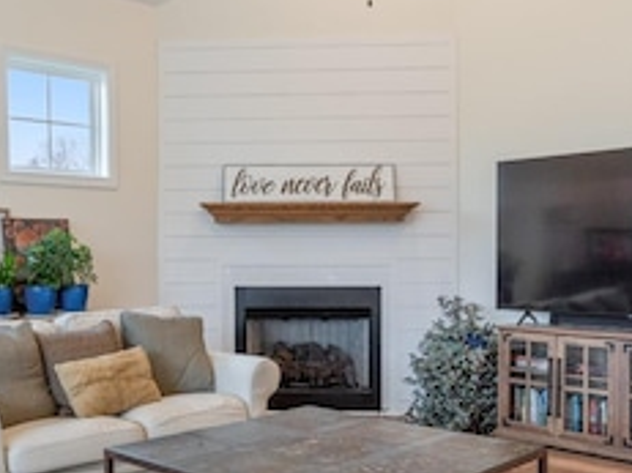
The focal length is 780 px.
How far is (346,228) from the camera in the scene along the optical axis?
5.31 metres

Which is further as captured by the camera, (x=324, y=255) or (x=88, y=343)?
(x=324, y=255)

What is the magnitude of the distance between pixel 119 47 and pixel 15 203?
1.30 meters

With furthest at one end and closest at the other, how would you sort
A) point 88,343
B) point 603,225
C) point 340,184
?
point 340,184, point 603,225, point 88,343

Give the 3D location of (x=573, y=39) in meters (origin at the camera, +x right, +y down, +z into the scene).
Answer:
(1.52, -1.18, 4.97)

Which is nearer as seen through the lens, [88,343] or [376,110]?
[88,343]

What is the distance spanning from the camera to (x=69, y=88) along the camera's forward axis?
488 centimetres

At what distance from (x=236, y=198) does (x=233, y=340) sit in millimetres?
965

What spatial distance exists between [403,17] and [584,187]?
5.60ft

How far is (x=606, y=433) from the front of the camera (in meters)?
4.35

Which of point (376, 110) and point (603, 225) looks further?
point (376, 110)

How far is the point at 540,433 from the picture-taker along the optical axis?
4.57 meters

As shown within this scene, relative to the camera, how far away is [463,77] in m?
5.39

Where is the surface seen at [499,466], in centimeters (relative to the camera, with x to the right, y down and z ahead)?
(55, 72, 245)

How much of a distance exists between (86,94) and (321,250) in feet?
6.14

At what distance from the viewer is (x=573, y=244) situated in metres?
4.62

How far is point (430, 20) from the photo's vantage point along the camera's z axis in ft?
17.8

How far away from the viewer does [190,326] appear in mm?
3740

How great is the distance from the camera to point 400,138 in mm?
5365

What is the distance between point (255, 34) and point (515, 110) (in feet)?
5.83

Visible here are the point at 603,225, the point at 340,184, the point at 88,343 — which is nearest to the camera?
the point at 88,343

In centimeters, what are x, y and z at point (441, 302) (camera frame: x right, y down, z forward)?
(78, 43, 511)

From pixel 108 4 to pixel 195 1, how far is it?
604 mm
